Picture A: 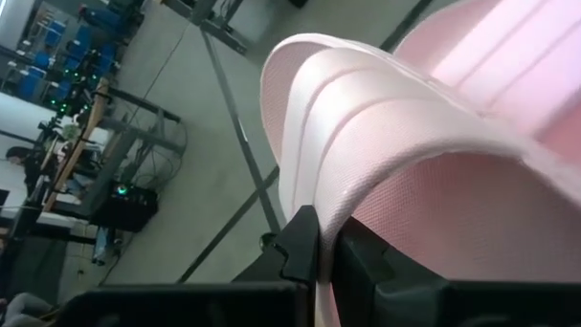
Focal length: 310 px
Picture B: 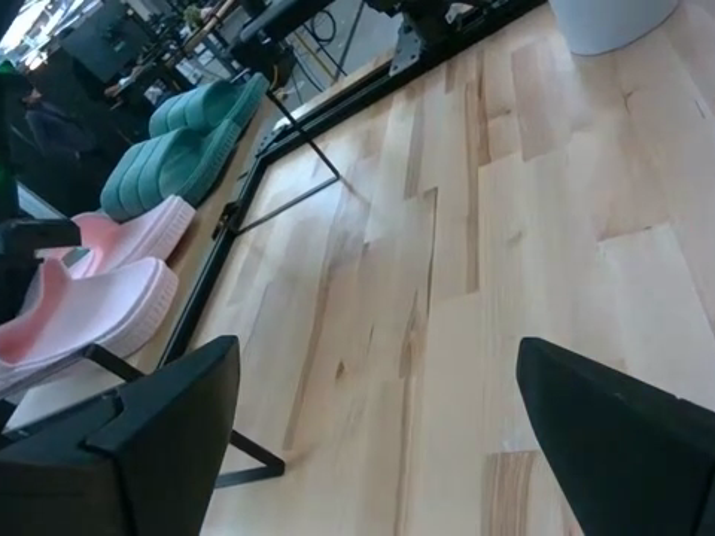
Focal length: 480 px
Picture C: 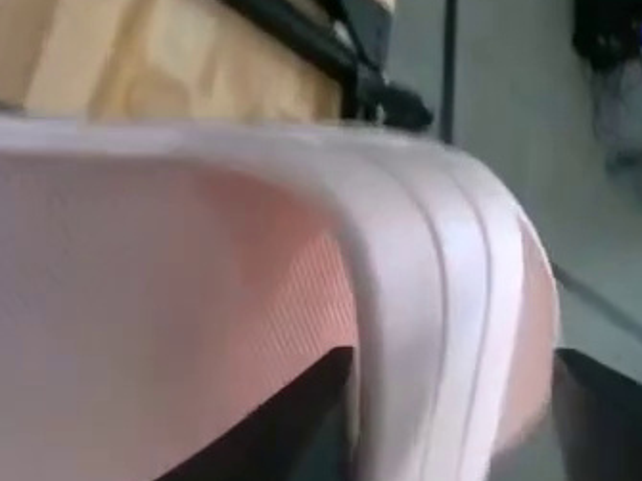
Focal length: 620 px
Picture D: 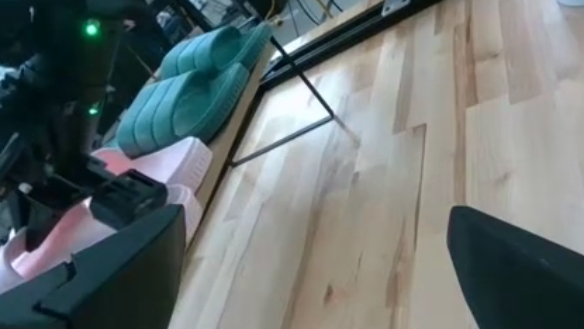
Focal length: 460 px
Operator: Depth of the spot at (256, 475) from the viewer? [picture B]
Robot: 0.40 m.
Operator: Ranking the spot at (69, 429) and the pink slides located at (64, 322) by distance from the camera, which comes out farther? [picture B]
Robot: The pink slides located at (64, 322).
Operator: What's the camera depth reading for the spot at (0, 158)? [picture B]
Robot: 0.36 m.
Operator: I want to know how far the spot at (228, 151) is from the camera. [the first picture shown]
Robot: 2.44 m.
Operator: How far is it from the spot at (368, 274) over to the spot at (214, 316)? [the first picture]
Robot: 0.04 m.
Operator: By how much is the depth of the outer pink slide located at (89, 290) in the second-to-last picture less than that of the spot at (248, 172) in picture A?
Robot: 1.98 m.
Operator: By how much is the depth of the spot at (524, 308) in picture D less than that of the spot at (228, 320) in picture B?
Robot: 0.51 m.
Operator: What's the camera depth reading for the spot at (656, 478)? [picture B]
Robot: 0.07 m.
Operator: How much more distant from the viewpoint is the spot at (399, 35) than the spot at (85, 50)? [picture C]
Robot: 1.72 m.
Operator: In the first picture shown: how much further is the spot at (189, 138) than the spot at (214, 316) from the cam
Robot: 3.02 m.
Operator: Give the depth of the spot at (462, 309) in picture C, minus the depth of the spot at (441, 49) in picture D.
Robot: -0.48 m.
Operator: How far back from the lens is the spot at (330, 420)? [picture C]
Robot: 0.08 m.
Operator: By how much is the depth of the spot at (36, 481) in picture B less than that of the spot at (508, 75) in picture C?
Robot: 2.45 m.
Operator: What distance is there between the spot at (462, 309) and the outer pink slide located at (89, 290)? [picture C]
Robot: 0.09 m.
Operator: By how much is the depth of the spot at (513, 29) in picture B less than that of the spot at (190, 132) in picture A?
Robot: 2.45 m.
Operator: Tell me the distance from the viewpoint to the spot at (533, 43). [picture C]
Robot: 2.73 m.
